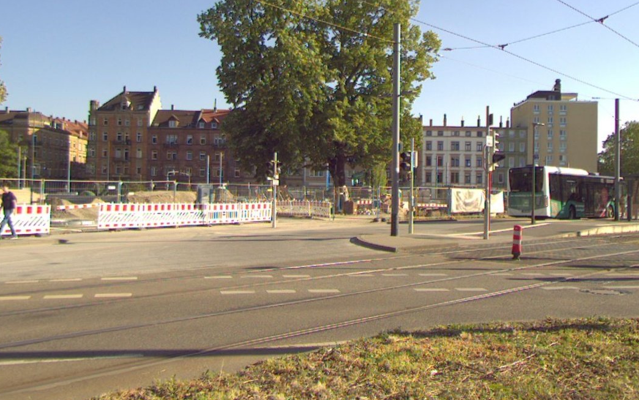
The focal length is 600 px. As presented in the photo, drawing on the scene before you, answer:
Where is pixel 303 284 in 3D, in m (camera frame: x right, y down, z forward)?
(-0.25, 1.29, 9.62)

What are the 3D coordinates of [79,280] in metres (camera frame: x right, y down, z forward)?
(-3.78, 1.21, 9.56)

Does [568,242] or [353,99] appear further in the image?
[353,99]

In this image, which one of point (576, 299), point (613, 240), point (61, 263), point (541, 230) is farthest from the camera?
point (541, 230)

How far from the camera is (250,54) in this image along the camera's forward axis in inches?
1922

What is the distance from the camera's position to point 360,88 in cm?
5361

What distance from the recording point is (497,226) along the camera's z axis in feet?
82.3

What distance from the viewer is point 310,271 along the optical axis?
11.1 m

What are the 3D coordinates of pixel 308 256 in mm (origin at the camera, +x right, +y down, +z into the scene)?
(-239, 1207, 13488)

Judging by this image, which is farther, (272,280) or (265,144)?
(265,144)

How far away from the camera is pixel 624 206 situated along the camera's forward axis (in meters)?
36.3

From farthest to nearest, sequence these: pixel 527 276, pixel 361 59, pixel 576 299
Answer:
pixel 361 59
pixel 527 276
pixel 576 299

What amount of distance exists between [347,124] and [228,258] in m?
36.9

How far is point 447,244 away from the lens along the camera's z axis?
17.4m

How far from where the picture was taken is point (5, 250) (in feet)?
49.3

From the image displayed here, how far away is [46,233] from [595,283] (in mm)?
18192

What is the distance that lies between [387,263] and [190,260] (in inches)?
162

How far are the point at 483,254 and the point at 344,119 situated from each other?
34.4m

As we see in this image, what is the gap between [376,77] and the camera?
5318 centimetres

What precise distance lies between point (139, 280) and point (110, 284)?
1.74 feet

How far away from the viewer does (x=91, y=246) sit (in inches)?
625

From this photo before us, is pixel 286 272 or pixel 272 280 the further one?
pixel 286 272

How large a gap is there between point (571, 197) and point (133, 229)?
26.4 meters
